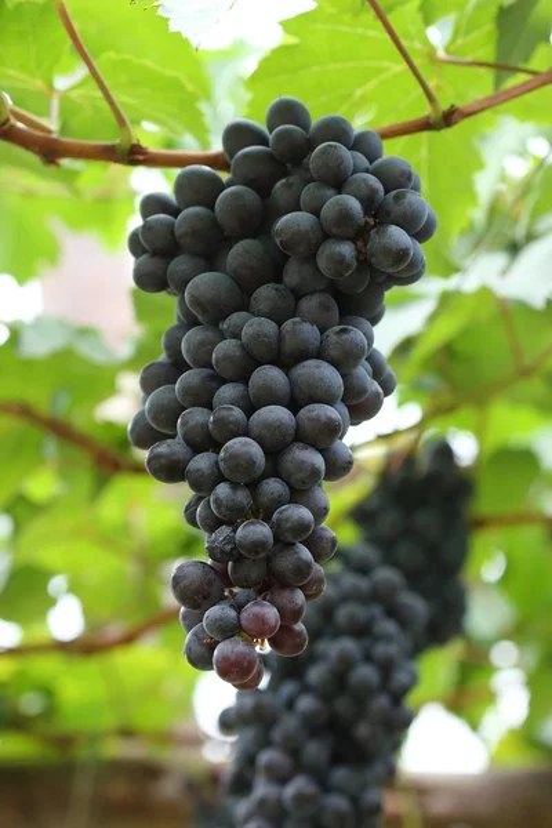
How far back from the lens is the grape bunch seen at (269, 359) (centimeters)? 52.3
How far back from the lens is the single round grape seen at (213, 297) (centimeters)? 53.7
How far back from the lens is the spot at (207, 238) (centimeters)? 56.0
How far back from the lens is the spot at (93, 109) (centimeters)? 67.6
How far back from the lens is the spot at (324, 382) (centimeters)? 51.1
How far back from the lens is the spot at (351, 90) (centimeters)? 67.4
